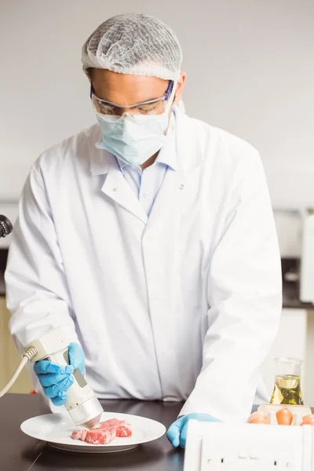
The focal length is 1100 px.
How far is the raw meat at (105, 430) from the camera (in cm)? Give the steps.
Edges: (75, 439), (128, 423)
True size ≈ 8.5 cm
Apparent size = √((128 − 75)² + (439 − 423)²) = 55 px
Depth = focal length × true size / apparent size = 1100 × 8.5 / 55 = 170.0 cm
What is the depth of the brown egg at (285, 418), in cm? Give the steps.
Edges: (276, 416), (293, 416)
True size ≈ 2.5 cm
Apparent size = 293 − 276 = 17 px
Depth = focal length × true size / apparent size = 1100 × 2.5 / 17 = 161.8 cm
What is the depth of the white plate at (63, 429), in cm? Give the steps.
Edges: (22, 431), (165, 426)
True size ≈ 22.1 cm
Apparent size = √((165 − 22)² + (431 − 426)²) = 143 px
Depth = focal length × true size / apparent size = 1100 × 22.1 / 143 = 170.0 cm
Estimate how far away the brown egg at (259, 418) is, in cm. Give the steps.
Edges: (247, 420), (268, 421)
True size ≈ 3.0 cm
Apparent size = √((268 − 247)² + (421 − 420)²) = 21 px
Depth = focal length × true size / apparent size = 1100 × 3.0 / 21 = 157.1 cm
